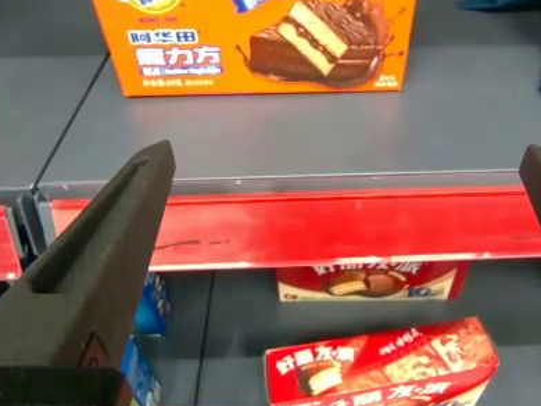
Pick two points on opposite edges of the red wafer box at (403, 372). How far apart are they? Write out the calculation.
Physical span ≈ 24.8 cm
Endpoints: (270, 394), (497, 358)
Span in the image = √((497 - 270)² + (394 - 358)²) = 230 px
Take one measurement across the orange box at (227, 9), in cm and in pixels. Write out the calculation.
Physical span ≈ 18.0 cm
Endpoints: (96, 9), (414, 9)
Span in the image = 414 - 96 = 318 px
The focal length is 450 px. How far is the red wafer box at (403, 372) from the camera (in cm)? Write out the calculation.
Depth = focal length × physical span / span in the image = 450 × 24.8 / 230 = 48.5 cm
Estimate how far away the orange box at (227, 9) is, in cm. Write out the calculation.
Depth = focal length × physical span / span in the image = 450 × 18.0 / 318 = 25.5 cm
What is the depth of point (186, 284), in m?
0.674
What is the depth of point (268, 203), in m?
0.233
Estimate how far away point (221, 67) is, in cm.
27.8
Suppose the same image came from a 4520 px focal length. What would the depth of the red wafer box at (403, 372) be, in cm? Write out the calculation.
Depth = focal length × physical span / span in the image = 4520 × 24.8 / 230 = 487.4 cm
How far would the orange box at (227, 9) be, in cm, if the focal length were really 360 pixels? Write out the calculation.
Depth = focal length × physical span / span in the image = 360 × 18.0 / 318 = 20.4 cm
